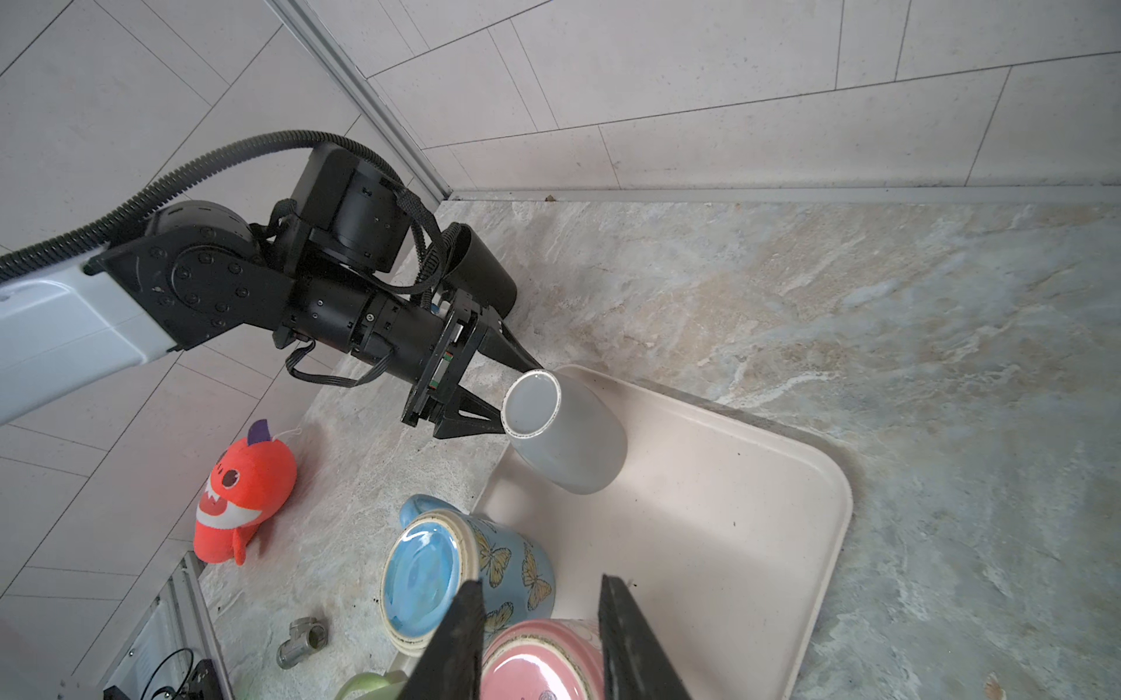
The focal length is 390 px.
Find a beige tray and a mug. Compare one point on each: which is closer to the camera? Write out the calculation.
Beige tray: pixel (718, 523), depth ≈ 28.9 cm
Mug: pixel (449, 548), depth ≈ 25.7 cm
Depths: 25.7 < 28.9
Closer to the camera: mug
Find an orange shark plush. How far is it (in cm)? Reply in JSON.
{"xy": [251, 479], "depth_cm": 50.3}
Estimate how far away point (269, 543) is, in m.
0.549
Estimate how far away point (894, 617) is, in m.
0.227
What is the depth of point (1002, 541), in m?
0.220
